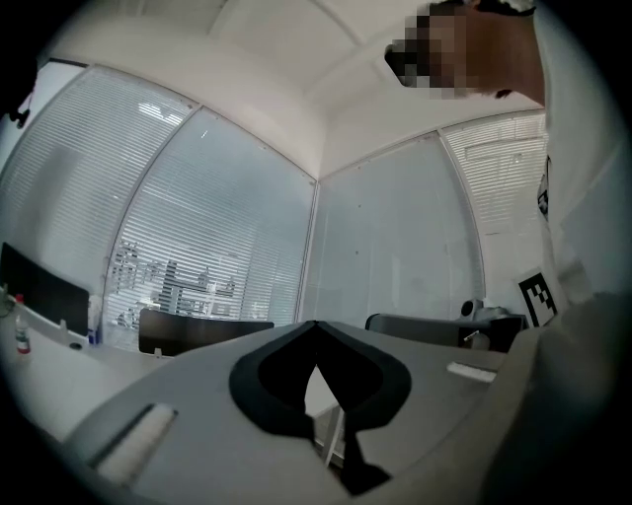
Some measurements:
Query: Is the camera more than 200 centimetres away from the surface at (315, 247)? (yes/no)
Result: No.
Query: What's the as-the-crow-flies distance from the surface at (221, 251) to the surface at (292, 117)? No need to be exact. Say it as you would aloud.
Result: One hundred forty-four centimetres.
Query: What distance is the surface at (292, 117) from the camera at? No need to be exact. Say it as you would aloud.
Result: One hundred twenty centimetres.
Query: What distance separates the surface at (221, 251) from the camera? No need to be exact. Say it as you would aloud.
Result: Seventy-six centimetres.
Query: If I drew a straight line from the surface at (315, 247) to the surface at (411, 294), how long would it be? No need to be exact. Say it as you would aloud.
Result: Seventy-five centimetres.
Query: Can you tell how far the surface at (196, 238) is from the camera? No need to be exact. Say it as you would aloud.
Result: Sixty-seven centimetres.
Query: I want to know how far the surface at (297, 266) is from the camera. No need to be exact. Say it as you would aloud.
Result: One hundred twelve centimetres.
